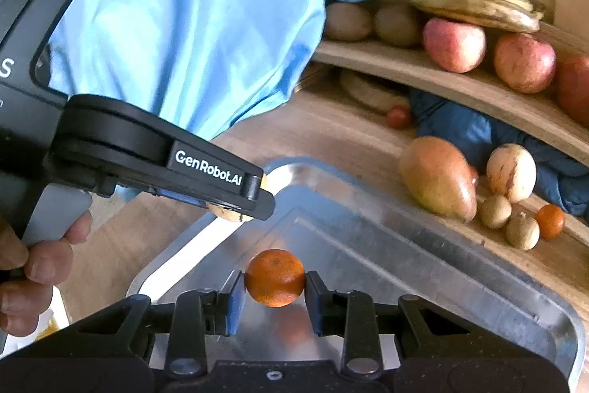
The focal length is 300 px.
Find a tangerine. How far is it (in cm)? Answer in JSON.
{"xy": [274, 276], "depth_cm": 13.1}
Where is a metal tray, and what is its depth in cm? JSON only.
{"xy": [373, 243], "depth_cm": 21.2}
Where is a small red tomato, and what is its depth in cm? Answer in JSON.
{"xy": [398, 117], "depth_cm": 28.6}
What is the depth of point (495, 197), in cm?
19.1
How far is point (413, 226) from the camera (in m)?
0.203
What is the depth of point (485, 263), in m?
0.167
